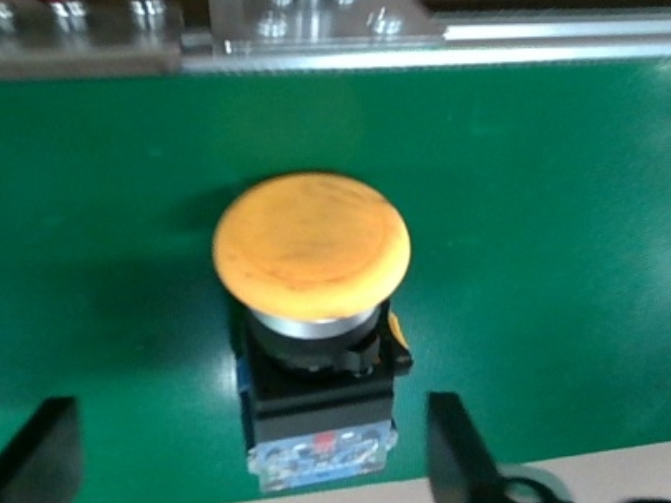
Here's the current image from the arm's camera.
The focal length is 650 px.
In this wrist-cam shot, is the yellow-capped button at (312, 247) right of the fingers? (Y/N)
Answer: Y.
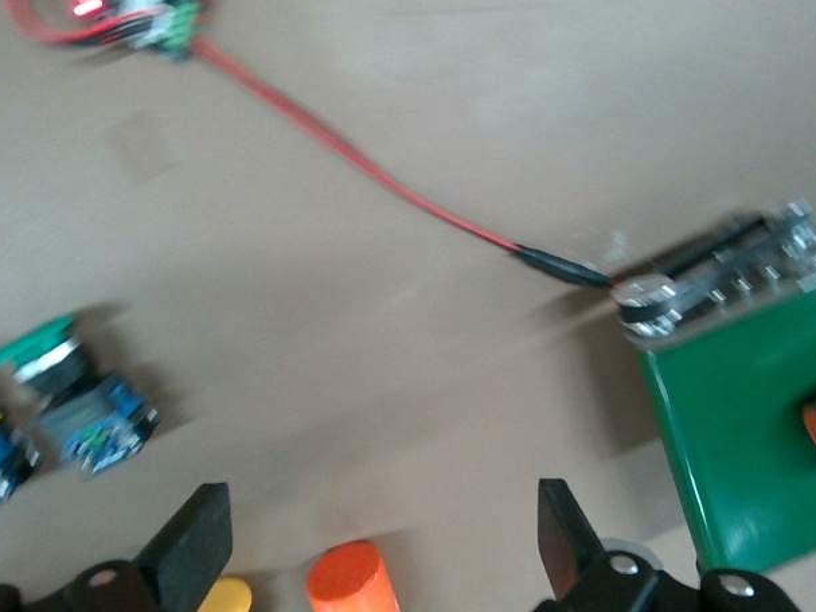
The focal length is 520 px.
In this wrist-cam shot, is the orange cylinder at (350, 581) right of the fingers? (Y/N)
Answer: N.
